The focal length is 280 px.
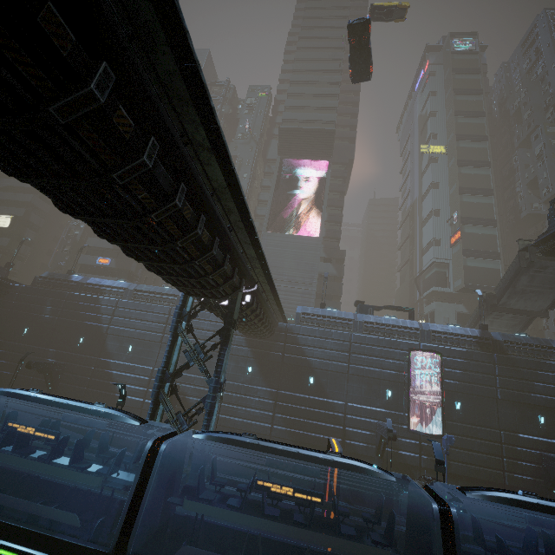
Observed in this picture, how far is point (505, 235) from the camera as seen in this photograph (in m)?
47.6

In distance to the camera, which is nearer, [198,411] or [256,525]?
[256,525]

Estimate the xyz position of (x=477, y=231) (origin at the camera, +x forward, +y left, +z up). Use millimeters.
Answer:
(45625, -32864, 7485)

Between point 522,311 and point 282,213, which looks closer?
point 522,311

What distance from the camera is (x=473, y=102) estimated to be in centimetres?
5475

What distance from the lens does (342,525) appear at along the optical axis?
781cm

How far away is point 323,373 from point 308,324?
4591mm

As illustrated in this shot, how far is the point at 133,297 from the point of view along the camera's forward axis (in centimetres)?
2978

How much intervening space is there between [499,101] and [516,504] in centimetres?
8995

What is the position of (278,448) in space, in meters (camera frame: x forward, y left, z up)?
(8.76, -0.04, -5.41)

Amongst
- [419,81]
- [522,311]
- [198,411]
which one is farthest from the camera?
[419,81]

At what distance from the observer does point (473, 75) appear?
5722cm

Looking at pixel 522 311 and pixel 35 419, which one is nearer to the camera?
pixel 35 419

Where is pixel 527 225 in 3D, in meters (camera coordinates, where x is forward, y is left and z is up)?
(54.25, -48.91, 10.09)

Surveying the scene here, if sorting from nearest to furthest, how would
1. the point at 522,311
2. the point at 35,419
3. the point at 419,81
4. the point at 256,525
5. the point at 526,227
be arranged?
the point at 256,525 < the point at 35,419 < the point at 522,311 < the point at 526,227 < the point at 419,81

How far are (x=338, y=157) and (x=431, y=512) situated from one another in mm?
51339

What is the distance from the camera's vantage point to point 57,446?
29.5 feet

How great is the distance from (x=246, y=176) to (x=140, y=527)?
157 feet

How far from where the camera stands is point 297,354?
25484 millimetres

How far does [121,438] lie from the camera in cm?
2380

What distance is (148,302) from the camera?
29438 mm

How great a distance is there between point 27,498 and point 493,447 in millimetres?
28776

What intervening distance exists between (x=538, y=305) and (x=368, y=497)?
80.2ft
